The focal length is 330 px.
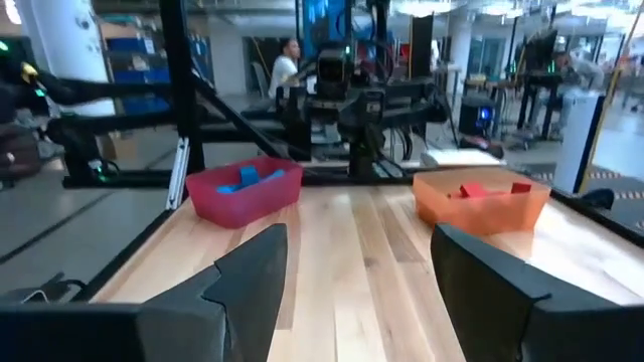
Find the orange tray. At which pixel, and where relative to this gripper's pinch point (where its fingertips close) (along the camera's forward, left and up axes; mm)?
(483, 202), offset (374, -223, -12)

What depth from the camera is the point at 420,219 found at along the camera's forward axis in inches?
21.92

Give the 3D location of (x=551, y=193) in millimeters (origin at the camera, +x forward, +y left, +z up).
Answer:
(652, -455, -23)

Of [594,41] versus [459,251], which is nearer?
[459,251]

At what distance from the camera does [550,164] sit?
3502mm

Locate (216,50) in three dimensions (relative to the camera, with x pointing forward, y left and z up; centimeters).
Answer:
(340.7, 115.3, 138.2)

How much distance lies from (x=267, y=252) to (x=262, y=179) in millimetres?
604

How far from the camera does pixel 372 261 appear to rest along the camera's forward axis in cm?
43.9

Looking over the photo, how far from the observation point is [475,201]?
0.480 m

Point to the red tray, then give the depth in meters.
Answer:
(244, 191), 0.513 meters

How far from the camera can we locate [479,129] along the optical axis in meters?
4.163

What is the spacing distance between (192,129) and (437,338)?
0.568 m

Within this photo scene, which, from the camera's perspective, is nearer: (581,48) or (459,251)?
(459,251)

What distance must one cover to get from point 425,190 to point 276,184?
25.2 centimetres

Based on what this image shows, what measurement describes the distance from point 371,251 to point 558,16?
4.671 meters

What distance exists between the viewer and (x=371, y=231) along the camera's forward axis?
51.7cm

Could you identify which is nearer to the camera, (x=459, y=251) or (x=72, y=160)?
(x=459, y=251)

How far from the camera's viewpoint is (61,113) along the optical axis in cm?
63.0

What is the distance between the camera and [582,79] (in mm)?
3833
